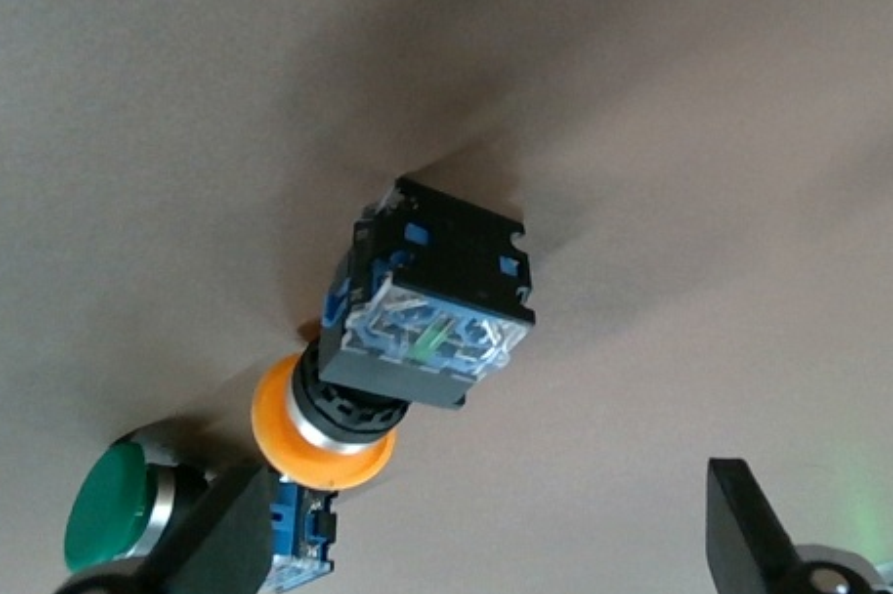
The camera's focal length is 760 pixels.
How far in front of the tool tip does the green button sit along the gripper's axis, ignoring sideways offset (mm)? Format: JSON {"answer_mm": 54}
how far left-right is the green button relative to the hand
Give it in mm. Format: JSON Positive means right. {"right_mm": -115}
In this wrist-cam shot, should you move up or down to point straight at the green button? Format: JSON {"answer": "down"}
